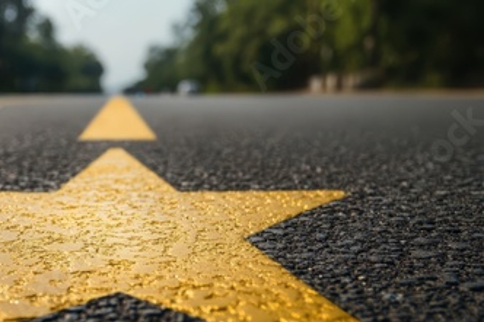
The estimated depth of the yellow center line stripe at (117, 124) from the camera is 2.2 m.
